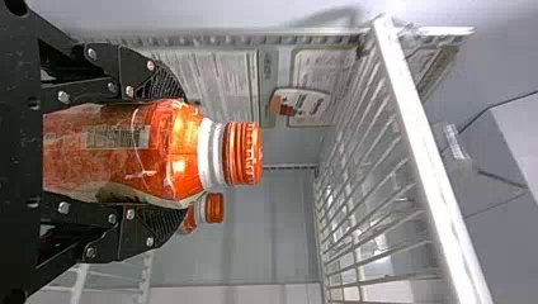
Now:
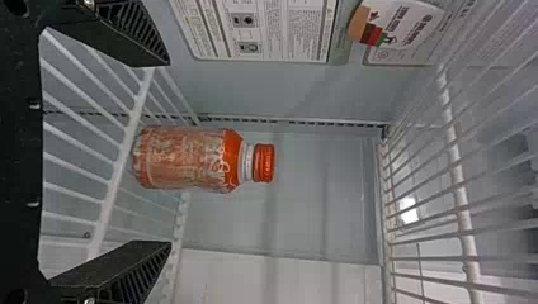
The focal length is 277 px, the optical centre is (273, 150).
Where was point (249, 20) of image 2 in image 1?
[197, 103]
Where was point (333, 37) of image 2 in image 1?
[260, 111]
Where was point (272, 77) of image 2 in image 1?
hidden
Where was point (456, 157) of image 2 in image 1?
[348, 194]
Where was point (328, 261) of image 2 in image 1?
[277, 284]
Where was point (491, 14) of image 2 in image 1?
[351, 103]
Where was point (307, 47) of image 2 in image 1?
[243, 117]
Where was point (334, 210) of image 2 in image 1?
[281, 240]
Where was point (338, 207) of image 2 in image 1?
[284, 237]
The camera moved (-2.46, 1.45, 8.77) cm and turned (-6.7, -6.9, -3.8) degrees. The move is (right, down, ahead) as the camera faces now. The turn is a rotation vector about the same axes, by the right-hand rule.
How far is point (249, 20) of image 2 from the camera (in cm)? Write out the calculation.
Same point in image 1: (197, 103)
Lens distortion: small
Without the rotation = (197, 103) rotated by (6.7, 6.9, 3.8) degrees = (235, 67)
Parallax in y = 67 - 20 = 47 px
Pixels from centre = 67 - 150 = -83 px
Depth = (focal length * move down - pixels from centre * move ahead) / parallax = (277 * 1.45 - (-83) * 8.77) / 47 = (401.65 - (-727.91)) / 47 = 1129.56 / 47 = 24.0 cm
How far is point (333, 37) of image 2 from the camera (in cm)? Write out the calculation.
Same point in image 1: (260, 111)
Lens distortion: small
Without the rotation = (260, 111) rotated by (6.7, 6.9, 3.8) degrees = (297, 77)
Parallax in y = 77 - 37 = 40 px
Pixels from centre = 77 - 150 = -73 px
Depth = (focal length * move down - pixels from centre * move ahead) / parallax = (277 * 1.45 - (-73) * 8.77) / 40 = (401.65 - (-640.21)) / 40 = 1041.86 / 40 = 26.0 cm
